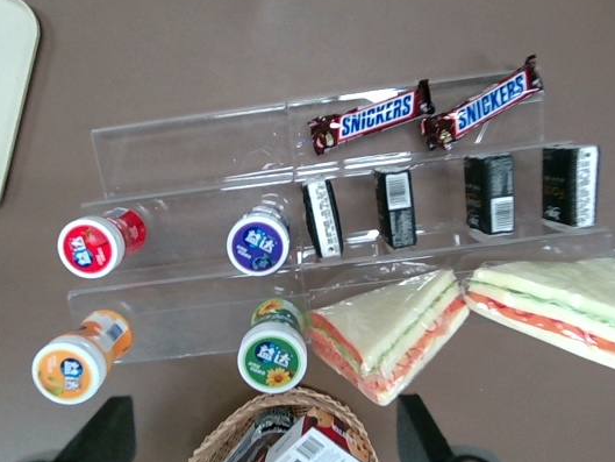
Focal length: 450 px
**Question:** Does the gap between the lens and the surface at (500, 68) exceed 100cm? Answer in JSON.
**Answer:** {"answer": false}

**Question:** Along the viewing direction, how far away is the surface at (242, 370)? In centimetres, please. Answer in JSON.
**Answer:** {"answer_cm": 35.3}

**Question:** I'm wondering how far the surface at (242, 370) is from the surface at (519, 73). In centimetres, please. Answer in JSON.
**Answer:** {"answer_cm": 42.0}

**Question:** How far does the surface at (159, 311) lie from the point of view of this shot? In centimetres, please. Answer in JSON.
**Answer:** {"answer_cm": 43.1}

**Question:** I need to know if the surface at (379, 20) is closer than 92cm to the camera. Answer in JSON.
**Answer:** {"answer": true}

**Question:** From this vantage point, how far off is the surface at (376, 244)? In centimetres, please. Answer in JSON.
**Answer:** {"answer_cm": 53.8}

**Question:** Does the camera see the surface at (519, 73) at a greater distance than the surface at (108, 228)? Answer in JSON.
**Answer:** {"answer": true}

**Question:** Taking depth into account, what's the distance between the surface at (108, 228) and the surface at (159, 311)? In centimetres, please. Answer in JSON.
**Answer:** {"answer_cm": 9.3}

